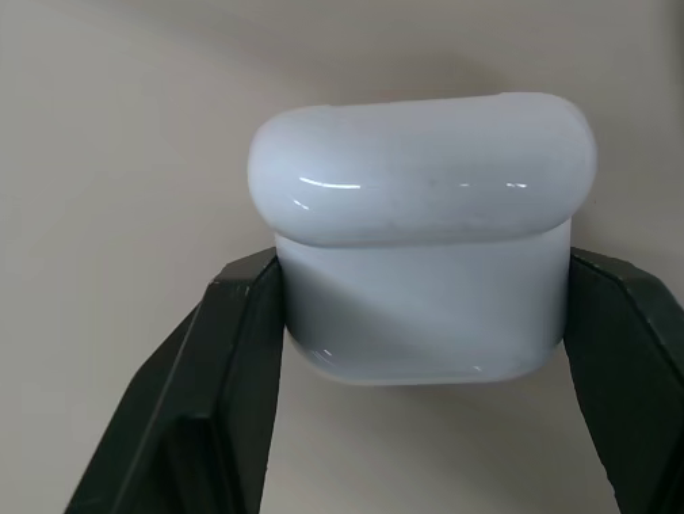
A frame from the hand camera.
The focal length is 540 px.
Give me the depth of the point at (519, 167). I need it in centimeters. Answer in JSON.

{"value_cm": 7.1}

I need the actual distance from the white case at (423, 238) to the point at (287, 175), not the on-screen one. I need it in centimeters. Answer in JSON.

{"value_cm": 2.1}

Camera-to-point at (547, 148) range, in centimeters? Answer in JSON.

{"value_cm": 7.1}

Estimate how far from the lens the point at (593, 414) is. I need it in centimeters. Answer in JSON.

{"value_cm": 7.9}

